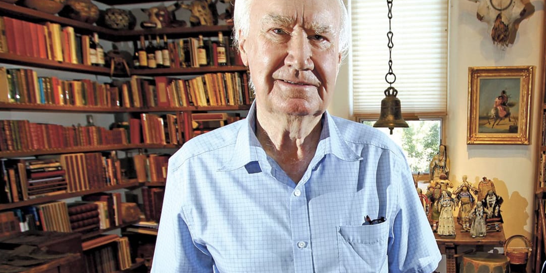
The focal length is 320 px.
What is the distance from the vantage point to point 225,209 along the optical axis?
0.82 m

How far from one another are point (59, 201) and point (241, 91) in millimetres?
1835

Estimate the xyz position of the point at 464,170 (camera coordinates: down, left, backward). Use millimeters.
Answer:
(310, -1742, -2769)

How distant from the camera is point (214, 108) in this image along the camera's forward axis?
308 centimetres

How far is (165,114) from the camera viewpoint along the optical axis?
347 cm

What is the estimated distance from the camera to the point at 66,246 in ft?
7.49

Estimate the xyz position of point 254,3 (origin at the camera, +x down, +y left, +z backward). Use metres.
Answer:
(-0.32, 0.04, -0.77)

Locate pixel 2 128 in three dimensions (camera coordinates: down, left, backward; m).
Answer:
(-0.06, 1.94, -2.43)

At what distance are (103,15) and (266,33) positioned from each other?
305 cm

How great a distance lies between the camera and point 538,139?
2.51 meters

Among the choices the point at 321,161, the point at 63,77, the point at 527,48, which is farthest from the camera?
the point at 63,77

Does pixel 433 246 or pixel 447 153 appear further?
pixel 447 153

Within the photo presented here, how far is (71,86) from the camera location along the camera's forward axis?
9.37ft

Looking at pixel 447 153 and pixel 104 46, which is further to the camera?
pixel 104 46

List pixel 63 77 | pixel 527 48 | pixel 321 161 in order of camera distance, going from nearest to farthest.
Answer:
pixel 321 161, pixel 527 48, pixel 63 77

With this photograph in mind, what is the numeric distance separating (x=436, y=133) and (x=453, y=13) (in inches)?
44.1

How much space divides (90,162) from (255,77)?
2709 millimetres

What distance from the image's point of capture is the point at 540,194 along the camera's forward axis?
2.52 m

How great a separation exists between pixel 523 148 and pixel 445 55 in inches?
41.8

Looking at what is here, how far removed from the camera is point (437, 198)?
246 centimetres

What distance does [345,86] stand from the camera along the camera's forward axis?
124 inches

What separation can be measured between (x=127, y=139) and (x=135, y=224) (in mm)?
861
